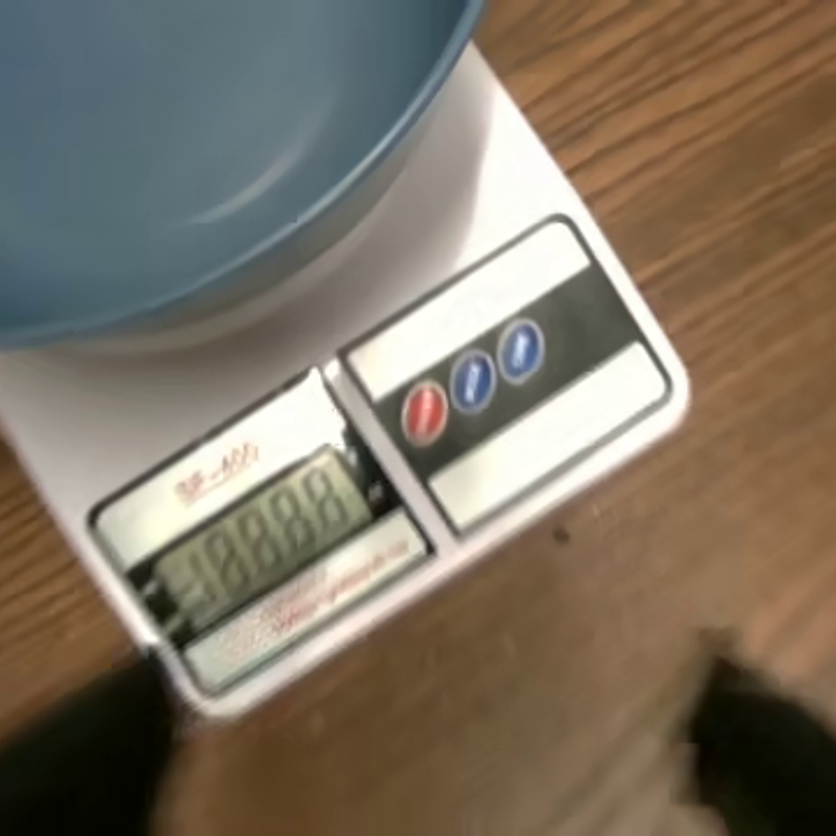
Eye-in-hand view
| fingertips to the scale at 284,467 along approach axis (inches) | 3.6 |
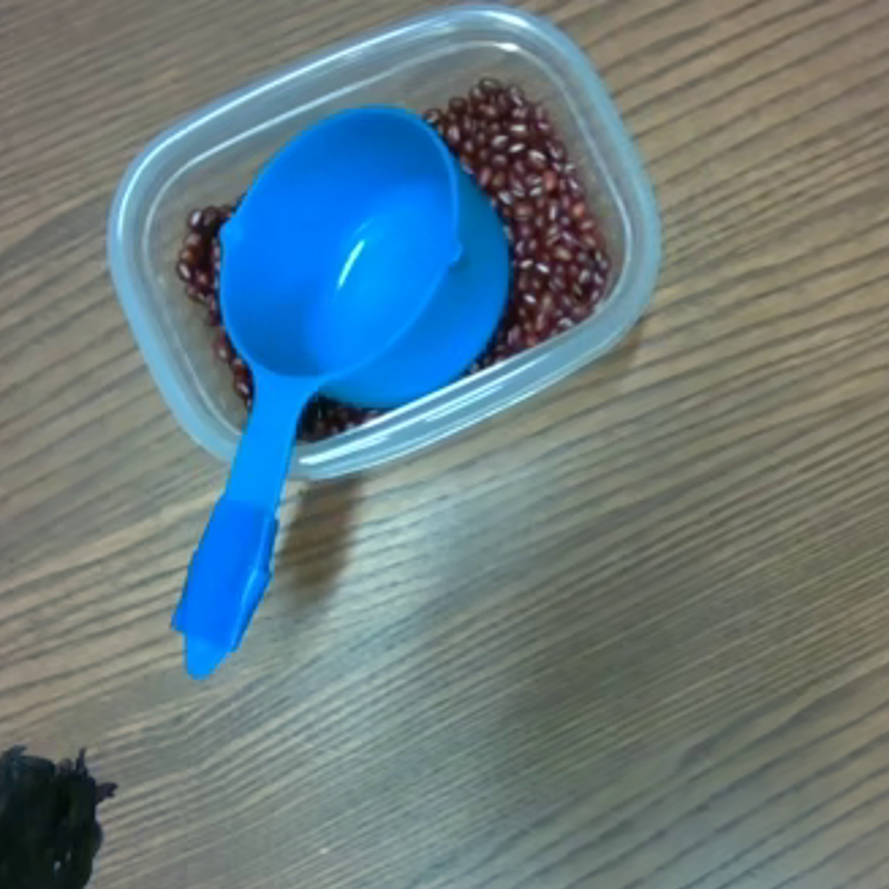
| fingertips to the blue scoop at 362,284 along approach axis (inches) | 8.5 |
